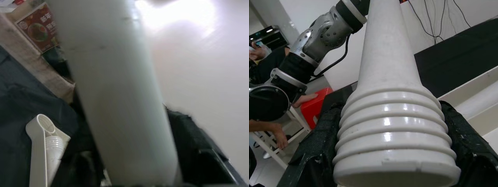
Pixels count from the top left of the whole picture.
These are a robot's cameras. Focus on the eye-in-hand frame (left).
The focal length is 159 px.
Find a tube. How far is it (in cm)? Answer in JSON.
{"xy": [116, 93], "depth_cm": 5.4}
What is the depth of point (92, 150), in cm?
6.3
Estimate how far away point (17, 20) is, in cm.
77.9
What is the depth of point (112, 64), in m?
0.054
